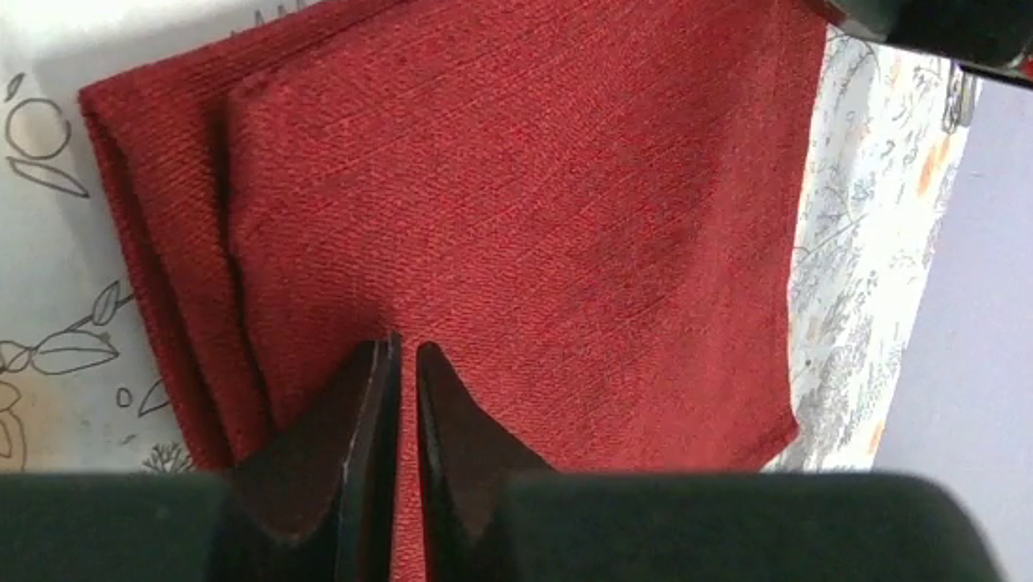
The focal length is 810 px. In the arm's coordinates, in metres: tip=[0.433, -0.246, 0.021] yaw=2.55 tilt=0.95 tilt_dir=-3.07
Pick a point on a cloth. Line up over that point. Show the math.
Cloth: pixel (456, 174)
Going straight down, the gripper lands at: (373, 338)
Offset right in the image ~ 0.011 m
Offset up in the image ~ 0.032 m
Image right, in the arm's axes = (cos(yaw), sin(yaw)) = (cos(2.55), sin(2.55)) = (-0.830, 0.558)
Image up, in the arm's axes = (-sin(yaw), cos(yaw)) = (-0.558, -0.830)
Move = offset right * image right + offset up * image up = 0.011 * (-0.830, 0.558) + 0.032 * (-0.558, -0.830) = (-0.027, -0.020) m
Target = tip + move = (0.433, -0.246) + (-0.027, -0.020) = (0.406, -0.266) m
Distance to move = sqrt((-0.027)**2 + (-0.020)**2) = 0.034 m
Already lined up (within 0.02 m)? 0.034 >= 0.02, so no
